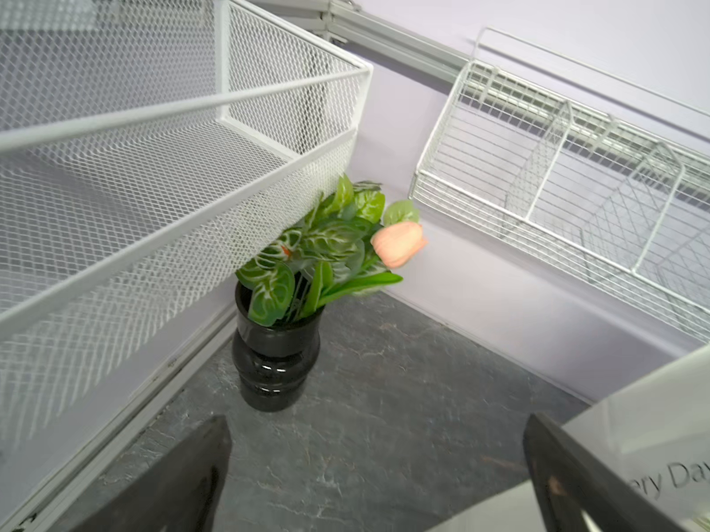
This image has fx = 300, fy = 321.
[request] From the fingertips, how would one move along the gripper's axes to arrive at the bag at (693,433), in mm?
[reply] right 302 / down 171 / forward 118
